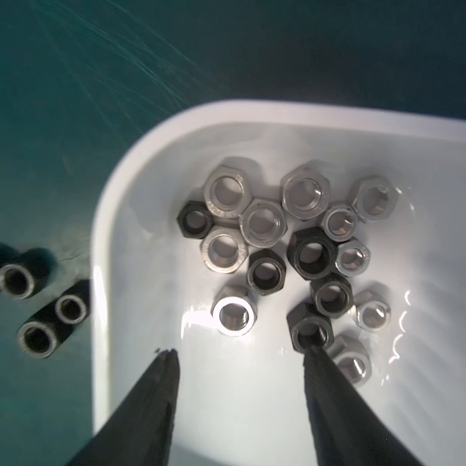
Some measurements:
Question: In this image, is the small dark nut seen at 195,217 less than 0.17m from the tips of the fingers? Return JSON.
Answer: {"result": true}

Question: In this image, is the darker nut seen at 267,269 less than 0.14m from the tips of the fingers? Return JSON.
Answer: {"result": true}

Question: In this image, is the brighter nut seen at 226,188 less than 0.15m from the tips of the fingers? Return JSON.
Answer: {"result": true}

